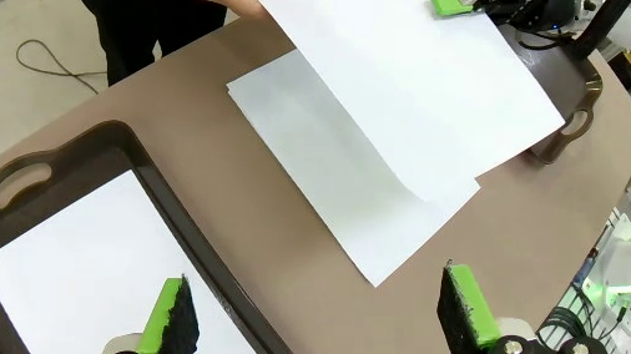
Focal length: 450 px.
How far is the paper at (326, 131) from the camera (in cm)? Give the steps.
Physical size ~ 30.2 cm
Opposite edges: (264, 66), (428, 237)
Apparent size = sqrt((428 - 264)**2 + (237 - 66)**2) = 237 px
Distance = focal length * physical size / apparent size = 450 * 30.2 / 237 = 57.3 cm
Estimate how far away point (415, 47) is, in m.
0.372
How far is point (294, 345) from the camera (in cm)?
46.2
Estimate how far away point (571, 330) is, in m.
0.692
